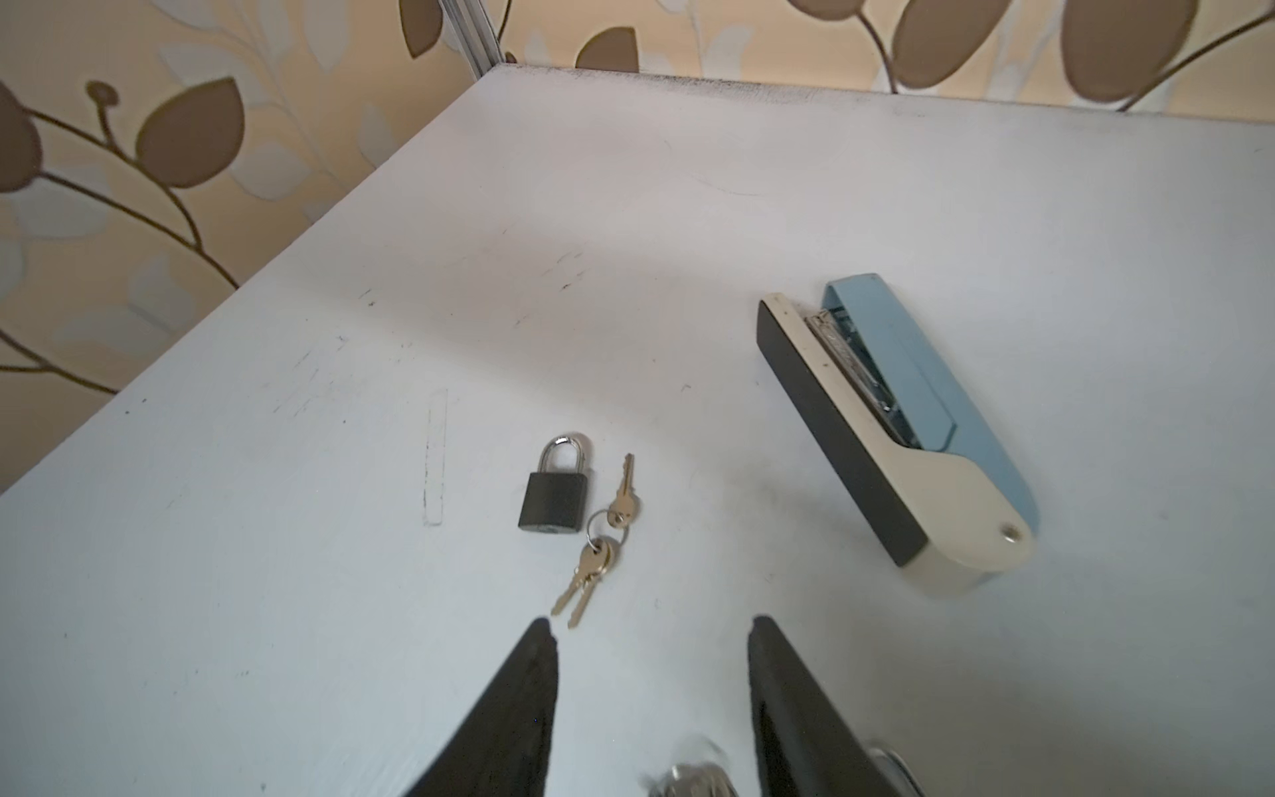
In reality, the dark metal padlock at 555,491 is 3 cm wide.
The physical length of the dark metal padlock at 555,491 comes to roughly 6 cm.
